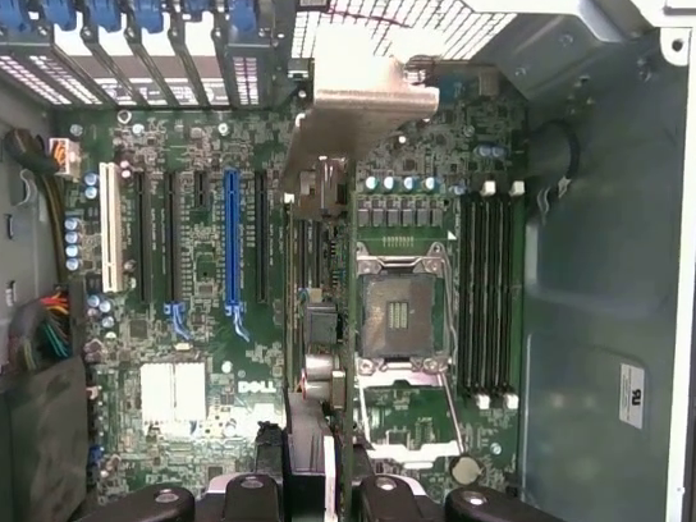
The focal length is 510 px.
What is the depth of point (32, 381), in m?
0.26
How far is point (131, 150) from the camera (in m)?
0.34
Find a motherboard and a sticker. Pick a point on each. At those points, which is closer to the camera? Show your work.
Motherboard: at (228, 301), depth ≈ 34.5 cm
Sticker: at (632, 379), depth ≈ 24.8 cm
Comparison: 24.8 < 34.5
Answer: sticker
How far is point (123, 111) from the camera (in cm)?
34.2
